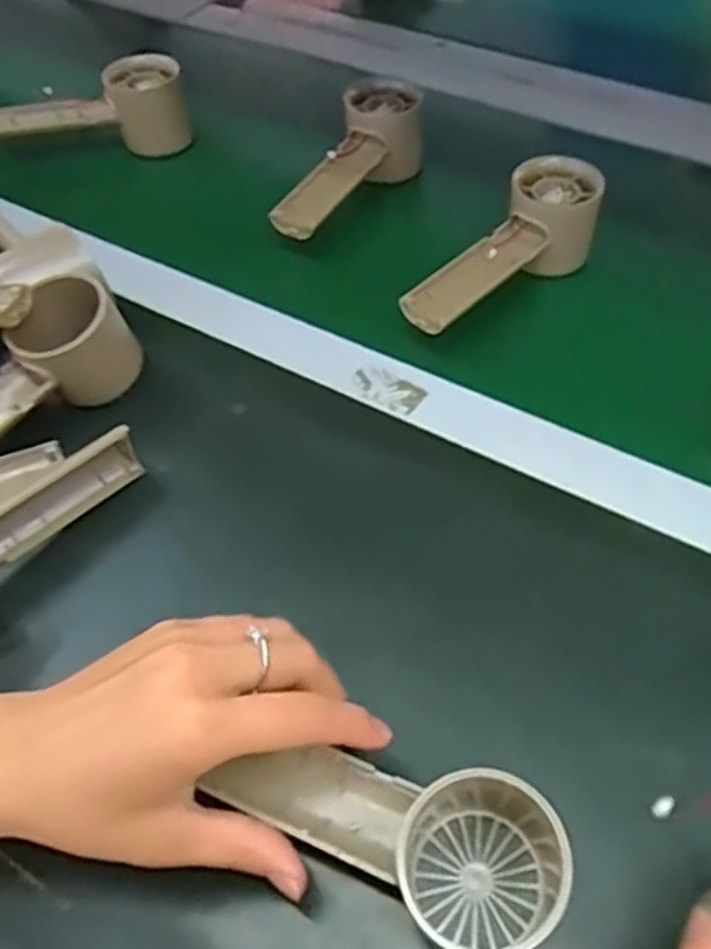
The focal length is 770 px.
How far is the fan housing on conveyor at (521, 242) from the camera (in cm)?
48.5
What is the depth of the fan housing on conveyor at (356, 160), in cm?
55.3
